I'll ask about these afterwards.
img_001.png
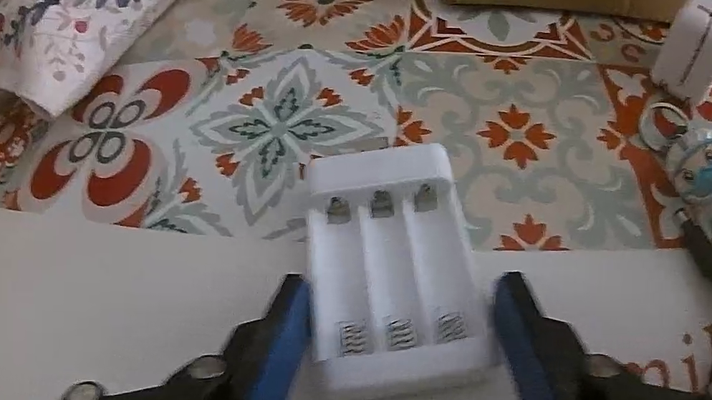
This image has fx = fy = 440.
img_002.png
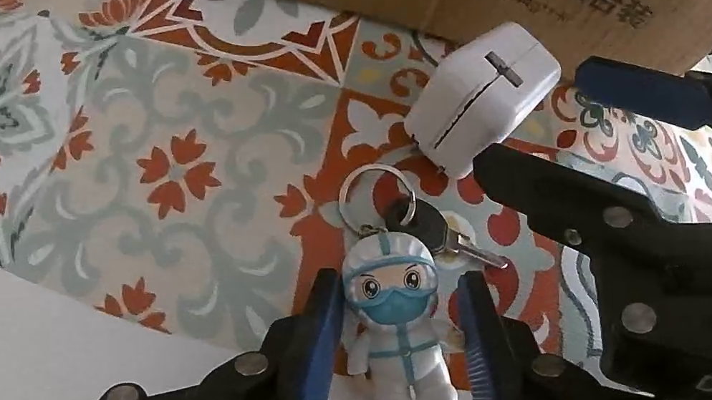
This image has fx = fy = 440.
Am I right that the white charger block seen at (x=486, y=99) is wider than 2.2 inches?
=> No.
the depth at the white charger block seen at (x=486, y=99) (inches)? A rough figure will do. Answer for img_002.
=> About 5 inches.
